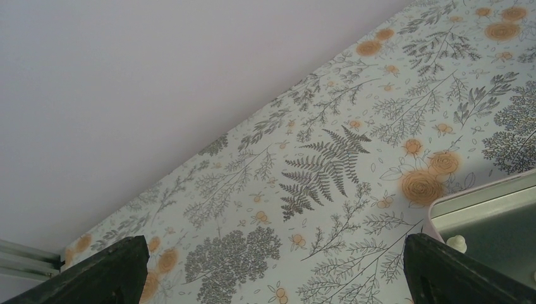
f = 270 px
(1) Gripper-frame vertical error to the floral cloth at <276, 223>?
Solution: down: 156 mm
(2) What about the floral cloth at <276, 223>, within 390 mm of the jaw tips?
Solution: yes
